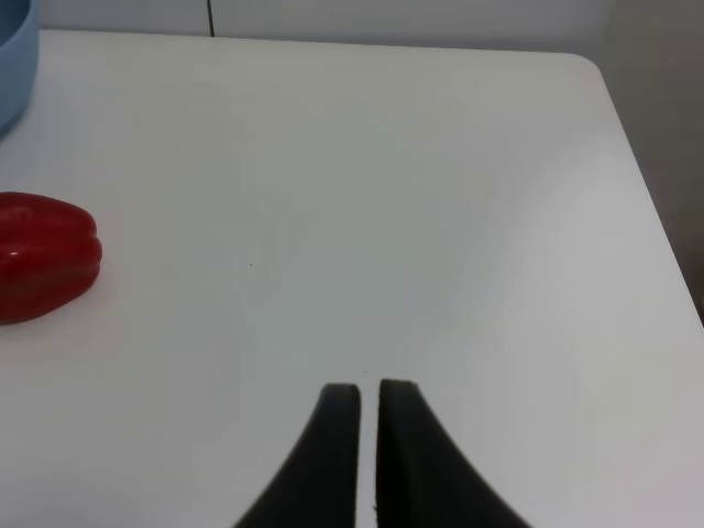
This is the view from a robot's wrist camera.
(1) If the gripper moves 40 centimeters in the direction it points, is it still short of the pepper at (50, 244), or not?
(a) Yes (b) No
Solution: (b)
(2) How much do the fingers need to go left or right to get in line with the pepper at (50, 244)?
(a) left by 18.0 centimeters (b) right by 18.0 centimeters
Solution: (a)
